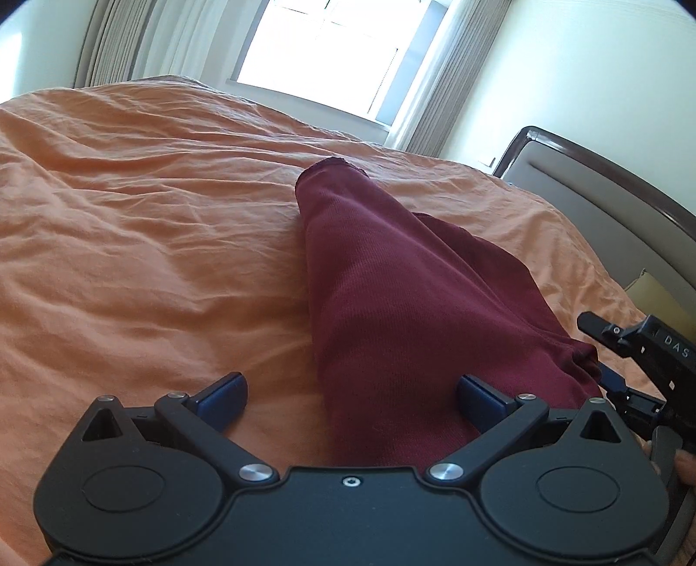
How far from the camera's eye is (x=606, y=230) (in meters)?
1.13

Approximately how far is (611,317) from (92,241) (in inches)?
29.12

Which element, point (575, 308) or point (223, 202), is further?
point (575, 308)

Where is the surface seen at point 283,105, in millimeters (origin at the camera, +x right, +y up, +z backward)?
(-587, 1621, -2324)

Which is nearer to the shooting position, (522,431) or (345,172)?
(522,431)

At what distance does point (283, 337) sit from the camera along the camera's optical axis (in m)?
0.19

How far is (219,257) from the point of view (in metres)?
0.21

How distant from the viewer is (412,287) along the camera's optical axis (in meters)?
0.17

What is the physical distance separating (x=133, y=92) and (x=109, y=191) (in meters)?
0.34

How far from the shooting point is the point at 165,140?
34.4 centimetres

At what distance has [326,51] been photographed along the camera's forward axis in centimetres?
256.8

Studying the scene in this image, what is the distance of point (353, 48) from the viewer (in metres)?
2.63

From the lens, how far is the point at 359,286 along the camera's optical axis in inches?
6.46

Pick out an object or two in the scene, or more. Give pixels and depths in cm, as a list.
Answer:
- dark red garment [392,296]: 16.0 cm
- orange bedspread [144,244]: 18.9 cm
- padded headboard [609,205]: 112.2 cm

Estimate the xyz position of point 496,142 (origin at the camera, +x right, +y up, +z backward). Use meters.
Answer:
(1.064, 1.176, -2.063)

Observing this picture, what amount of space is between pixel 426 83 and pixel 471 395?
2.92m

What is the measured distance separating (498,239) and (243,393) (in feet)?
1.72

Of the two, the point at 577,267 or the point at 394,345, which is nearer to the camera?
the point at 394,345
